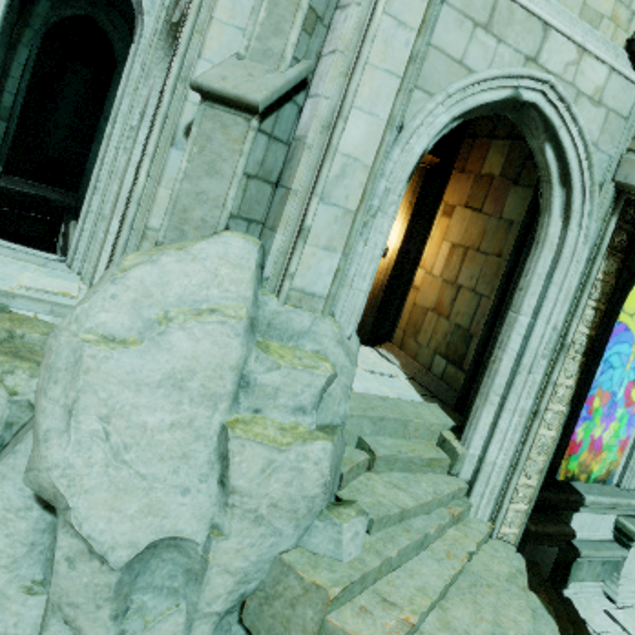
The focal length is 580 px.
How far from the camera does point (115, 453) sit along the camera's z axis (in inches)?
206

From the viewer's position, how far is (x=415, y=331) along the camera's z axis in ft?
40.3

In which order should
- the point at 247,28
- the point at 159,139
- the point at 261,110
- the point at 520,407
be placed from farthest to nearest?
the point at 520,407
the point at 159,139
the point at 247,28
the point at 261,110

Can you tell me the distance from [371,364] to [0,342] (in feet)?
20.6

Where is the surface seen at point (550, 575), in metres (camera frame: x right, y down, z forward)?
(3.78, 4.14, 9.27)

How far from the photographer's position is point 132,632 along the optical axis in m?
5.63

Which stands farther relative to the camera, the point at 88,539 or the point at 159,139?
the point at 159,139

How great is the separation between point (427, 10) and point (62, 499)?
5.58 m

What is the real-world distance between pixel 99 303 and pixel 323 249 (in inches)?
85.1

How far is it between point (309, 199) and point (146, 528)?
3.33 m

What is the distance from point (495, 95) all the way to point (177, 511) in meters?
5.50

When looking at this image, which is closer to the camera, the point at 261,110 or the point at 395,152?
the point at 261,110

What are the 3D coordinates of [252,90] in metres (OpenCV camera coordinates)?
(-0.61, -2.25, 5.77)

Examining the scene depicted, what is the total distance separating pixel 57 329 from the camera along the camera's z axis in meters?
5.40

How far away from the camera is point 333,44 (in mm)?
5897

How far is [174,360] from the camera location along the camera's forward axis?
5347 millimetres

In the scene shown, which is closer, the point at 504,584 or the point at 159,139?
the point at 159,139

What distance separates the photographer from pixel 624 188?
729 centimetres

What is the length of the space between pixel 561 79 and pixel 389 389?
228 inches

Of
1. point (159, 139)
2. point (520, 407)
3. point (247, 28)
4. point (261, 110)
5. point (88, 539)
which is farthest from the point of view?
point (520, 407)

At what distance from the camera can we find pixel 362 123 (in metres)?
5.86

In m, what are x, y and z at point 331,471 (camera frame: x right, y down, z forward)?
(0.17, 1.46, 5.76)

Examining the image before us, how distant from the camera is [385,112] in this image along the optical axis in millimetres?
5911
